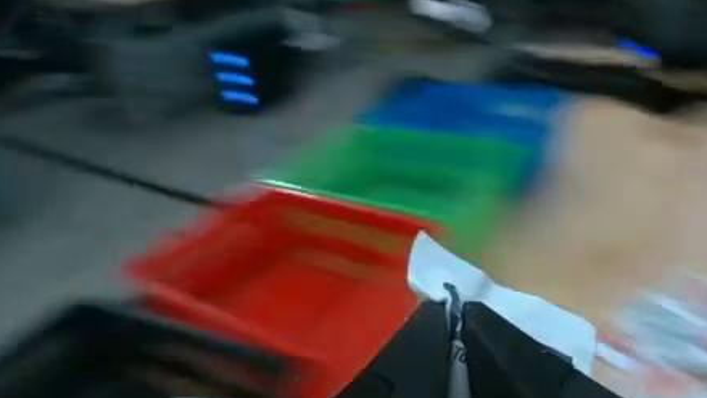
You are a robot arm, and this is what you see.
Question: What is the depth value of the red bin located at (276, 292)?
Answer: From where the picture was taken, the red bin located at (276, 292) is about 0.35 m away.

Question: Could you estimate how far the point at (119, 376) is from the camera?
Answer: Looking through the camera, the point at (119, 376) is about 0.30 m away.

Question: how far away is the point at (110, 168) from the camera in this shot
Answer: The point at (110, 168) lies at roughly 3.27 m from the camera.

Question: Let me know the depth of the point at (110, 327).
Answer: Along the camera's viewing axis, the point at (110, 327) is 0.29 m out.

